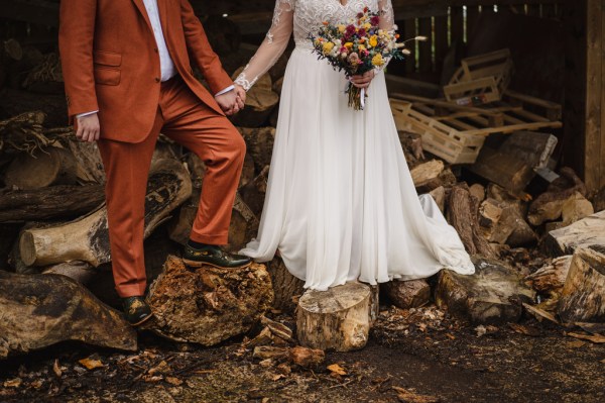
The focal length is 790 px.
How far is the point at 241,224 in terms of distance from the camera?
18.3 ft

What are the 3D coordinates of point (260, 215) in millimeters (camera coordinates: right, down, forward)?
(-323, 109, 6074)

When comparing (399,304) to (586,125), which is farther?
(586,125)

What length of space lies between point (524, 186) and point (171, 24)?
163 inches

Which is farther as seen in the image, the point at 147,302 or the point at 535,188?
the point at 535,188

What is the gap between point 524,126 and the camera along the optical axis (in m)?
7.61

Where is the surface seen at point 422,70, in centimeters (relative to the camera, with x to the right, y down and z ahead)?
(150, -163, 980)

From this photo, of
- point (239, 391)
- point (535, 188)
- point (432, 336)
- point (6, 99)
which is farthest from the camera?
point (535, 188)

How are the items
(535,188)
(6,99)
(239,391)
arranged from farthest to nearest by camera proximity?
(535,188)
(6,99)
(239,391)

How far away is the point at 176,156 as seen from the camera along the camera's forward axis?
6445mm

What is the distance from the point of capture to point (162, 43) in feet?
15.0

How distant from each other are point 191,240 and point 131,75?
1120mm

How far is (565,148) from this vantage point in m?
7.69

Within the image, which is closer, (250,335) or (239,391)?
(239,391)

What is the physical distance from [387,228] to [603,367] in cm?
168

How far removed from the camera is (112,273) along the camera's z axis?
539 cm

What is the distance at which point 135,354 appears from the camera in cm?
484

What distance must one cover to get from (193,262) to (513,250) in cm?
309

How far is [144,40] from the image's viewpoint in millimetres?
4465

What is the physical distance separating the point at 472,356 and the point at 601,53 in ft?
12.1

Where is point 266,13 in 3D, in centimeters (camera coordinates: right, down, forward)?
(-36, -187, 784)

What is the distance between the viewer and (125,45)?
4426 mm

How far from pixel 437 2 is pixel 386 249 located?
375cm
